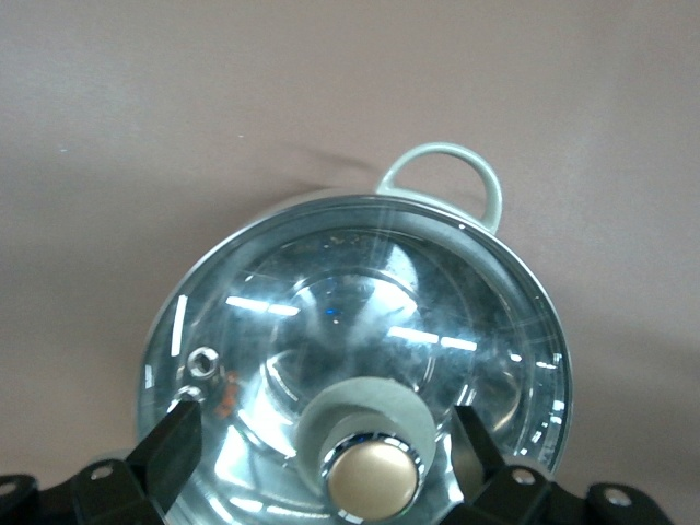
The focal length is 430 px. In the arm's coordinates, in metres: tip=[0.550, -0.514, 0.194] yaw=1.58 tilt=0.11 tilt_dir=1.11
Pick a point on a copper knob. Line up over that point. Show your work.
Copper knob: pixel (376, 478)
Spot straight below the gripper: (324, 392)
Gap right in the image ~ 0.020 m
Gap up in the image ~ -0.025 m
Image right, in the arm's axes = (cos(yaw), sin(yaw)) = (cos(1.58), sin(1.58)) = (-0.009, 1.000)
Image up, in the arm's axes = (-sin(yaw), cos(yaw)) = (-1.000, -0.009)
Move = gap right * image right + gap up * image up = 0.020 * (-0.009, 1.000) + (-0.025) * (-1.000, -0.009) = (0.025, 0.020) m
Target = tip + move = (0.550, -0.514) + (0.025, 0.020) = (0.575, -0.494) m
Length of the move = sqrt(0.025**2 + 0.020**2) = 0.032 m
Already lined up (within 0.02 m)? 0.032 >= 0.02, so no
